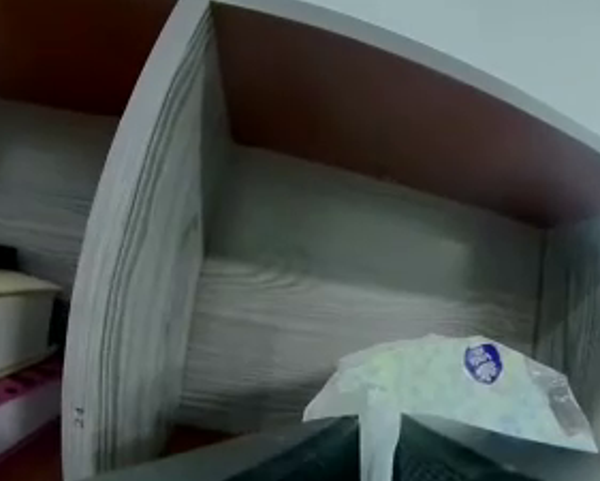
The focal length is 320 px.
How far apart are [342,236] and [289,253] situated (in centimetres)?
4.2

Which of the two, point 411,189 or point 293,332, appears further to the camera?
point 411,189

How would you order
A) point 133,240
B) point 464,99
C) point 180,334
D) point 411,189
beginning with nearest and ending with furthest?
point 133,240
point 464,99
point 180,334
point 411,189

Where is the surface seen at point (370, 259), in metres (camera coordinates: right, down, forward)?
(0.053, 0.015, 0.239)

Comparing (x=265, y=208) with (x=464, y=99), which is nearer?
(x=464, y=99)

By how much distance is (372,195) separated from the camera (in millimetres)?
245

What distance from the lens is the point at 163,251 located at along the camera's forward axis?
0.14 m

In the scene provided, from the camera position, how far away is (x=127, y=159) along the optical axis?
9.8 cm

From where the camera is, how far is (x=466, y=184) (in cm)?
21.8

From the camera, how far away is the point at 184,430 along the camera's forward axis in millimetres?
211

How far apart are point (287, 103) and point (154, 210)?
94 millimetres

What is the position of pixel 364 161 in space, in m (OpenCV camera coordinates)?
(0.045, -0.057, 0.224)

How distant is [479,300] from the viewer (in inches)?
9.57

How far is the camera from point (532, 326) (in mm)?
245

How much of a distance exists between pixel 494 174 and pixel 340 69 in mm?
130

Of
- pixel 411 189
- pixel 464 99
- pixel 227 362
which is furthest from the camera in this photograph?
pixel 411 189

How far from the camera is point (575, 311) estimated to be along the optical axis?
0.20 meters

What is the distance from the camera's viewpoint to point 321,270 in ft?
0.77

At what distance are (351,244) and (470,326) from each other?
0.12 m

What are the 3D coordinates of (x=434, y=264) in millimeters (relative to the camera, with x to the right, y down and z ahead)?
(108, 19, 244)

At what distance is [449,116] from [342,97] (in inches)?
2.17

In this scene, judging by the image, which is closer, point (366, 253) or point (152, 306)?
point (152, 306)

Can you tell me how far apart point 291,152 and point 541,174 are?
0.575ft
